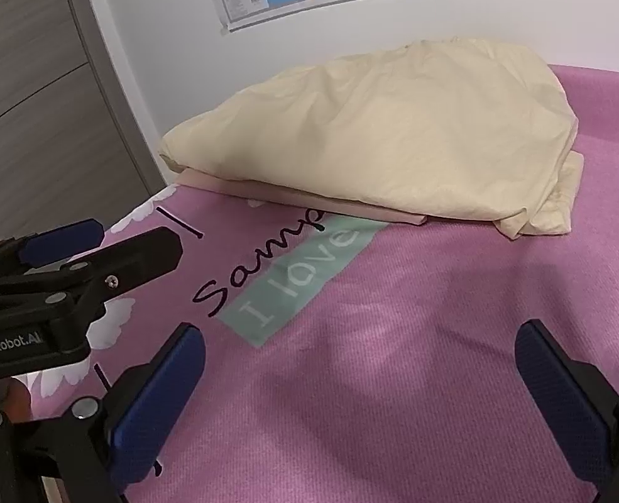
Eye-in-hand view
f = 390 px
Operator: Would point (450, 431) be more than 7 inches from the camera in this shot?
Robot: no
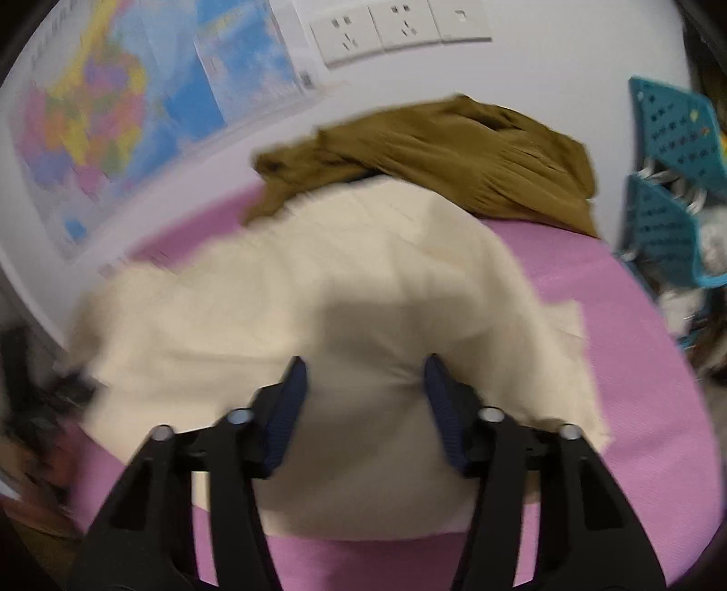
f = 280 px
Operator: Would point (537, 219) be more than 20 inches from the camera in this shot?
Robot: no
